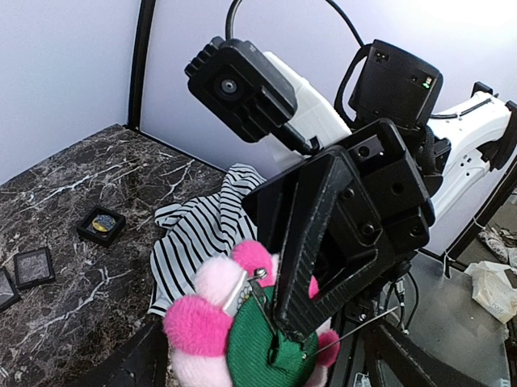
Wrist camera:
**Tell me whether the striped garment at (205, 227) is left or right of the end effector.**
Left.

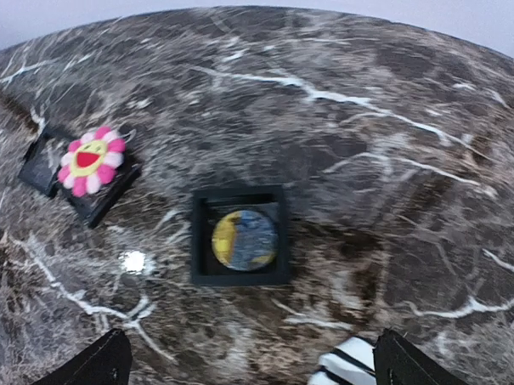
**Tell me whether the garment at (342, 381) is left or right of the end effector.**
Right.

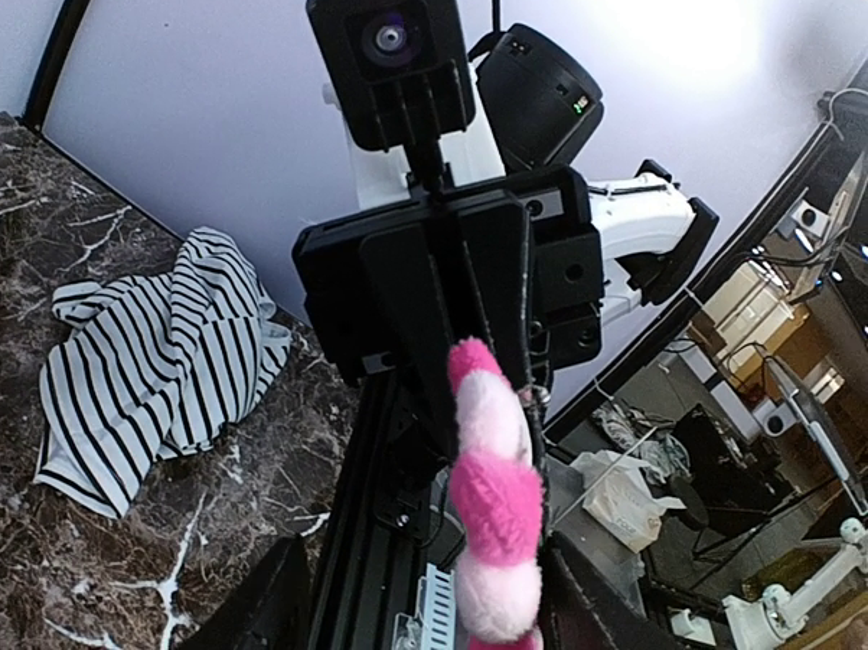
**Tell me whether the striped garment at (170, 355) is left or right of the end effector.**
Left.

